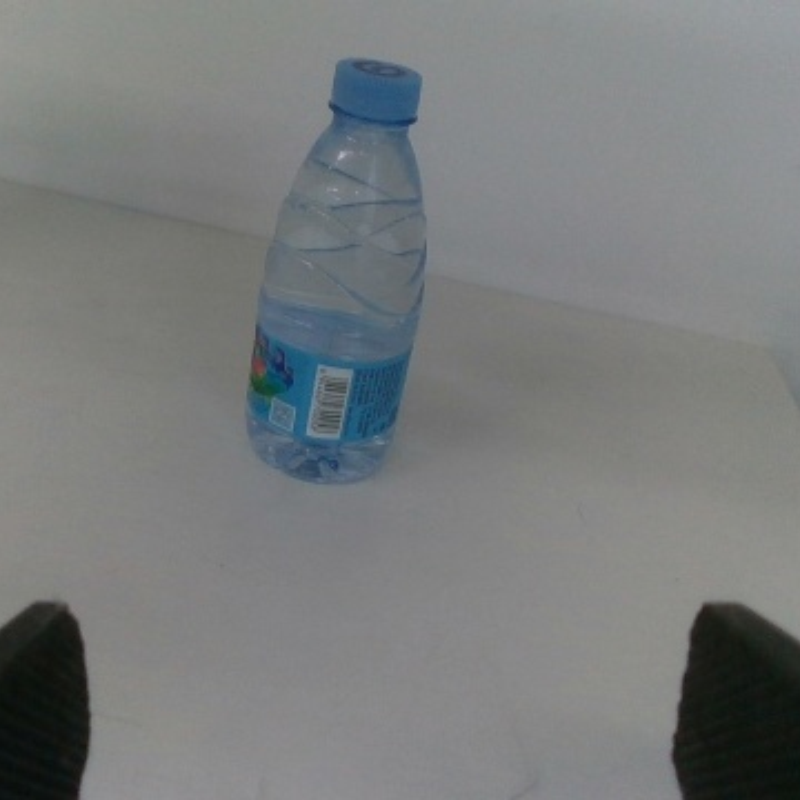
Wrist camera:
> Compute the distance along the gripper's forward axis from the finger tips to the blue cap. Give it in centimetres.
About 26.6 centimeters
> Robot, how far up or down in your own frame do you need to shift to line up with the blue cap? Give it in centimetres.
5.6 centimeters up
